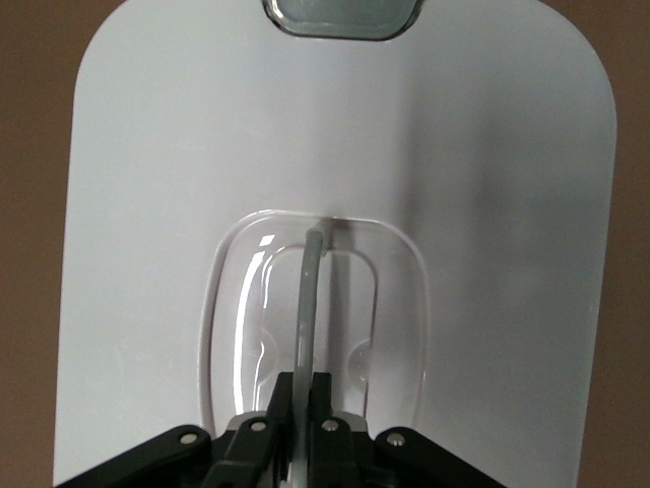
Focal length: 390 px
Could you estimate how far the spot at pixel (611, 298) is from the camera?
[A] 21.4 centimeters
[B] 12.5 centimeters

A

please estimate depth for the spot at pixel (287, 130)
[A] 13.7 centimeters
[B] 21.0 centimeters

B

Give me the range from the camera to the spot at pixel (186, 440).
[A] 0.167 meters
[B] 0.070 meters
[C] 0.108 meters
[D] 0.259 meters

C

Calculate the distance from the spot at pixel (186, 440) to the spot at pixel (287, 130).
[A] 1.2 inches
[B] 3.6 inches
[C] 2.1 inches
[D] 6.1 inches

D

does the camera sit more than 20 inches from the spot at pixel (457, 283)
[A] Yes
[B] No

B

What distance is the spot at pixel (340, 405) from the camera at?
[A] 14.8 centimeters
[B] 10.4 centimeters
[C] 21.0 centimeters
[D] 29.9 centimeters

C

